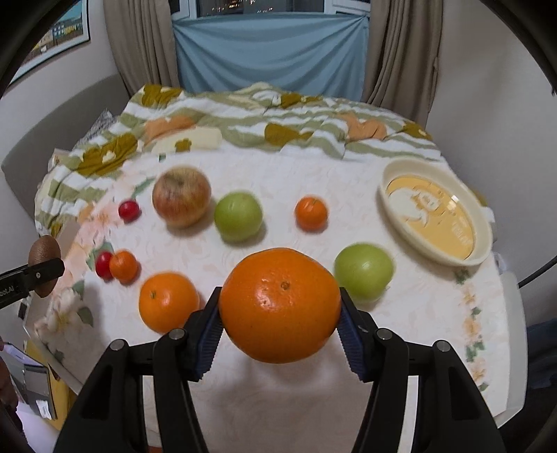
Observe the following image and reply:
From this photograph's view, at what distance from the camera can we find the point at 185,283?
0.17 meters

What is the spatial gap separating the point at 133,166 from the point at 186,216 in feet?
0.85

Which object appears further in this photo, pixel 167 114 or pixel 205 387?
pixel 167 114

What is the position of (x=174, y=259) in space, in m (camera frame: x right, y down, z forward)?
(-0.116, 0.023, 0.218)

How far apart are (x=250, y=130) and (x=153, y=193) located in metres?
0.60

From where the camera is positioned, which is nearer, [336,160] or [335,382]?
[335,382]

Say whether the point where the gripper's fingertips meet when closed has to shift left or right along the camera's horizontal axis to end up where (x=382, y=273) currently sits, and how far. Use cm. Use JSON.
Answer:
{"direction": "right", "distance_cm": 8.2}

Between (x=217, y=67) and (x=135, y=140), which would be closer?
(x=135, y=140)

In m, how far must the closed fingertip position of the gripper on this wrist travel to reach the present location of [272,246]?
0.10

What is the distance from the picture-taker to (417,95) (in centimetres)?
92.7

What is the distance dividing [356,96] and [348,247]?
1525 mm

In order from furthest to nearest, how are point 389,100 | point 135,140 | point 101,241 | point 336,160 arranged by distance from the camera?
point 389,100 > point 135,140 > point 336,160 > point 101,241

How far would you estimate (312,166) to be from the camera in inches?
12.31

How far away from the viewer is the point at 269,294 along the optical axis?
0.09 meters

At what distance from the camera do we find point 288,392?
0.14m

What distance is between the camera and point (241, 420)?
12.5cm

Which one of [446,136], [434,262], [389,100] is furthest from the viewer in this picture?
[389,100]

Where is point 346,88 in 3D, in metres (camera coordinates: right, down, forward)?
(0.472, -1.047, 1.166)

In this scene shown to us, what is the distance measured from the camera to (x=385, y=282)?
15.7cm

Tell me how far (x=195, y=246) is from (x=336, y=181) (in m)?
0.21

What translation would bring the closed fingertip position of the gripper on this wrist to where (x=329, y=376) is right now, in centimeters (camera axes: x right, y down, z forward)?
(4.1, 7.8, 1.9)

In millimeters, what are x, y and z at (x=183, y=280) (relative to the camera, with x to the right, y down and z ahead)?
(-81, 35, 167)

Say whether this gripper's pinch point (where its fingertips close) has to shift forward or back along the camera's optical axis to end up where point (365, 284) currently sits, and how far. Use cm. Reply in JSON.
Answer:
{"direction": "forward", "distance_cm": 2.8}

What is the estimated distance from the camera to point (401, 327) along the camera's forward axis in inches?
6.63

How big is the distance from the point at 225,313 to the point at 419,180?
1.143 feet

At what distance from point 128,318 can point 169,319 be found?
3.26 inches

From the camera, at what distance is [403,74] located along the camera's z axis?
2.834 ft
